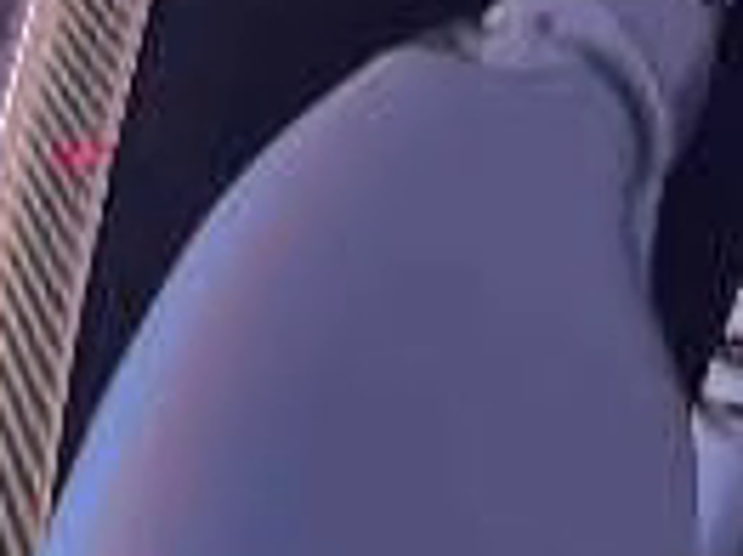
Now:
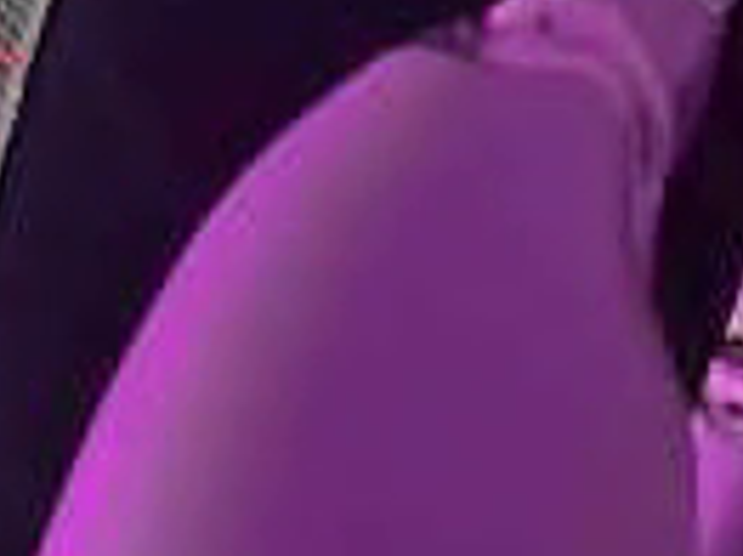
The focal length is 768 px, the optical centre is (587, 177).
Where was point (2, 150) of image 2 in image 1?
[91, 247]
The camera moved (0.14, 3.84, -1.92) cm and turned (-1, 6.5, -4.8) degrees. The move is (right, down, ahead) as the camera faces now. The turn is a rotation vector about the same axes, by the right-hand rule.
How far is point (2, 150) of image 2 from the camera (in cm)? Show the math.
In image 1: (91, 247)
Lens distortion: too large to triangulate
Estimated depth ≈ 112.5 cm
